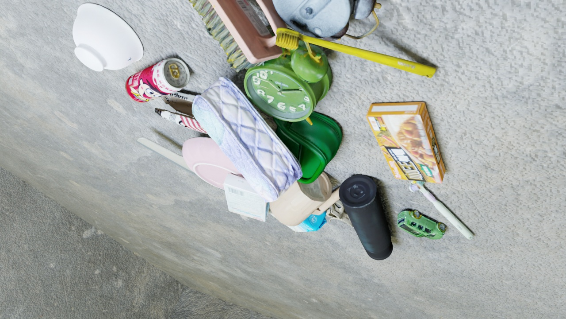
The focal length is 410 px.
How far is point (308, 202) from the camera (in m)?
0.747
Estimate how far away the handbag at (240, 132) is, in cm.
61.9
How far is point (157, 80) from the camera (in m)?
0.663
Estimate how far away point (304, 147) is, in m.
0.632
